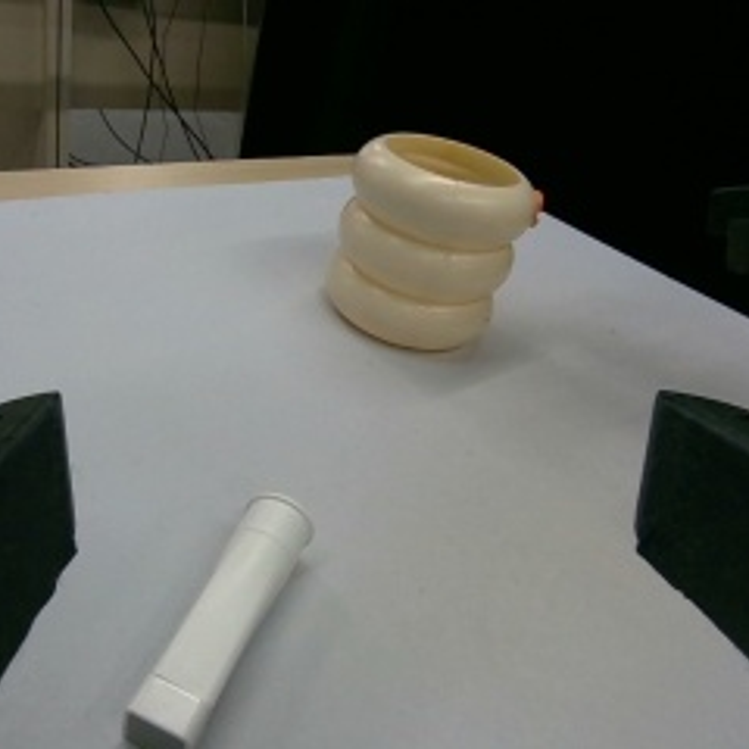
How much jaw opening does the cream cup seen at (429, 238) require? Report lengths in inches. Leave out the unit.
3.8
When you look at this picture and think about how far things are from the camera, which would you say is nearer, the white tube seen at (226, 619) or the cream cup seen at (429, 238)?
white tube
